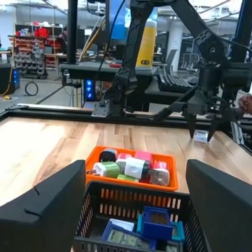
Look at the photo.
Q: Determine whether point (179, 106) is located at a distance greater than 40 cm from the camera. Yes or no?
A: Yes.
Q: From the camera, how far is point (110, 135), in centimetres? Round it.
A: 65
Q: Which object has the greater depth, point (213, 50) or point (57, 190)?
A: point (213, 50)
Q: Figure out whether point (51, 70) or point (194, 33) is nearer the camera.
A: point (194, 33)
Q: please estimate depth for point (164, 149)
(Unit: centimetres) Round it.
A: 59
